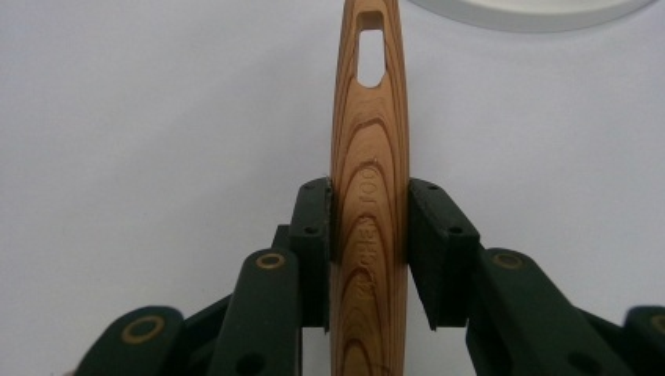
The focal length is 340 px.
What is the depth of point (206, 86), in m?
0.151
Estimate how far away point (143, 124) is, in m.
0.147
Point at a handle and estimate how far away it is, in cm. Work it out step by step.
Pixel: (369, 157)
Endpoints: (333, 188), (406, 188)
Apparent size = 406 - 333 = 73 px
Real size ≈ 2.1 cm
Depth = focal length · real size / apparent size = 340 · 2.1 / 73 = 9.8 cm
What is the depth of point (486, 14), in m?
0.153
